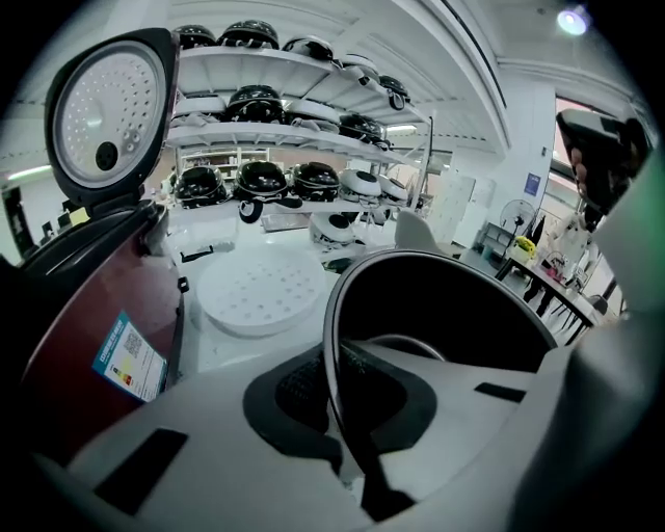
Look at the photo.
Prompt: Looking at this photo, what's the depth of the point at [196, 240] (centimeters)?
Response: 114.2cm

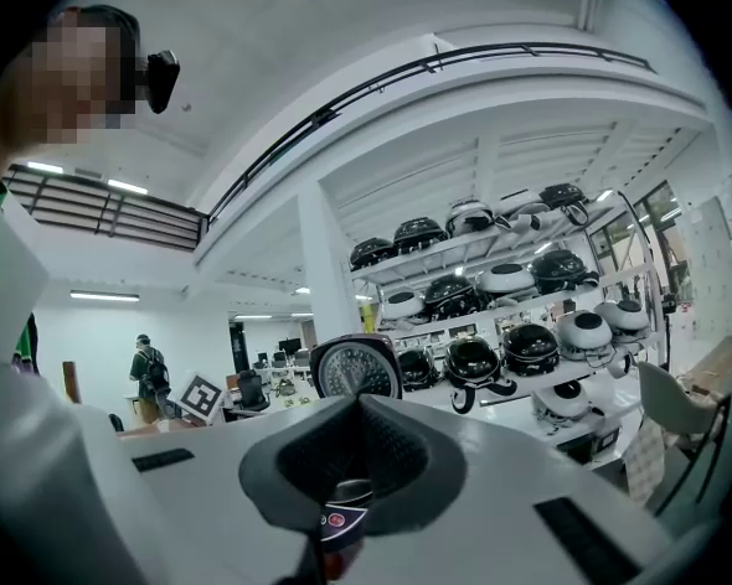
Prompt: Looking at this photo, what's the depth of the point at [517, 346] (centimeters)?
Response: 93.2cm

